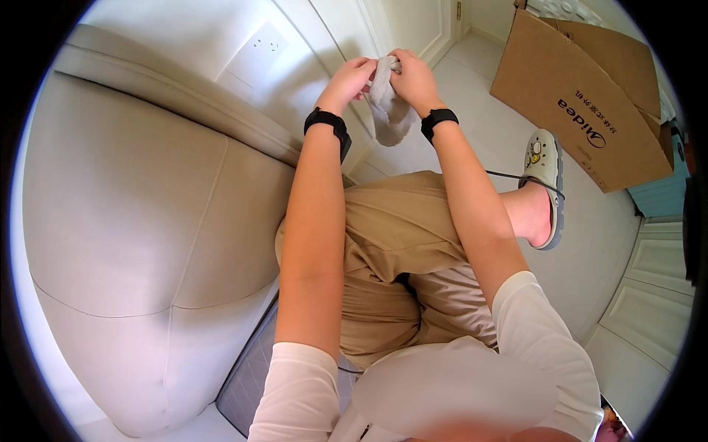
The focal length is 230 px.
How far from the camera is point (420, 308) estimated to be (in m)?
0.457

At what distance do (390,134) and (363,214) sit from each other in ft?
0.872

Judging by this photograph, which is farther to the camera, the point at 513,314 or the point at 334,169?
the point at 334,169

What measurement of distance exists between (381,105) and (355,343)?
1.487ft

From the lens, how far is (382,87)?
1.145ft

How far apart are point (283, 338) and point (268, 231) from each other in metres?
0.178

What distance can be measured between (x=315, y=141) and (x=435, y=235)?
0.714 ft

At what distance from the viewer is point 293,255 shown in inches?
9.99

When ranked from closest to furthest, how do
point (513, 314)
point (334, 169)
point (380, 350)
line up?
point (513, 314) → point (334, 169) → point (380, 350)

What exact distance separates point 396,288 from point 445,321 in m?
0.125

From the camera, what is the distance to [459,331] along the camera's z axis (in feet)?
1.231

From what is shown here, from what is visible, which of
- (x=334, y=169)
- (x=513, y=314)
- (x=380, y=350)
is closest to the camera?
(x=513, y=314)

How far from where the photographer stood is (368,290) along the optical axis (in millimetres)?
359

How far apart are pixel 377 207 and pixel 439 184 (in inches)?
5.46

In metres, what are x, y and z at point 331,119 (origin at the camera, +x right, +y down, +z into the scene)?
(-0.034, -0.157, 0.296)

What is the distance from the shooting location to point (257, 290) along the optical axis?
39.8 cm

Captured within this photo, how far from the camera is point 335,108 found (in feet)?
0.977

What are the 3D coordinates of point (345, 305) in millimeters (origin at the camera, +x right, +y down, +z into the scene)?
(-15, 124, 355)

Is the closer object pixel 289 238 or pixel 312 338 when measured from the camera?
pixel 312 338

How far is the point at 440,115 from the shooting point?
30.7 centimetres

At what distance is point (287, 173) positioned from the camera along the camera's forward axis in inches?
12.96

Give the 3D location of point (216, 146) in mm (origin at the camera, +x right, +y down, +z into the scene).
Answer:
(-158, -94, 211)
